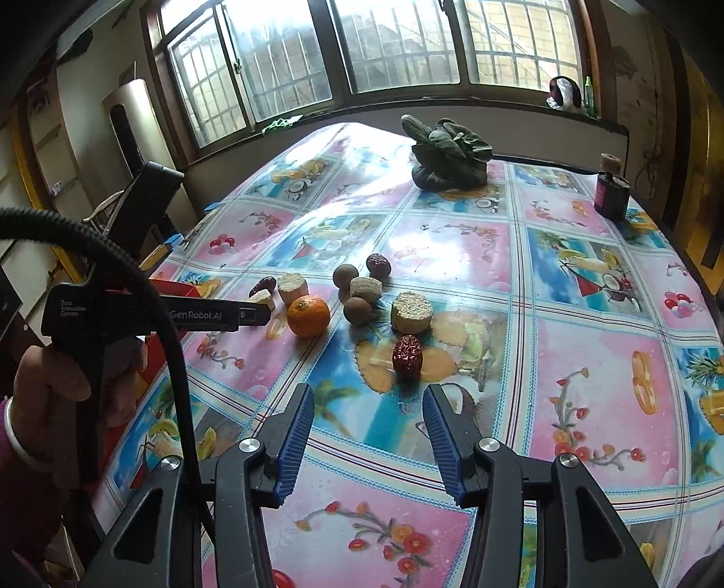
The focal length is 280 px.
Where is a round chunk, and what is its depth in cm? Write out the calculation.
Location: (411, 312)
Endpoints: (391, 309), (431, 319)
Apparent size = √((431 − 391)² + (319 − 309)²) = 41 px
Real size ≈ 3.0 cm
Distance from the camera = focal length × real size ÷ apparent size = 280 × 3.0 ÷ 41 = 20.5 cm
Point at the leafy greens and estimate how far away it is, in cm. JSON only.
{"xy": [448, 156], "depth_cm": 35.1}
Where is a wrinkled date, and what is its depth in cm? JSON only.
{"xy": [407, 354], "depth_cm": 17.3}
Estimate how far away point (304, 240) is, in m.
0.34
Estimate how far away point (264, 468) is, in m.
0.07
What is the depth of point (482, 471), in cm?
6.9
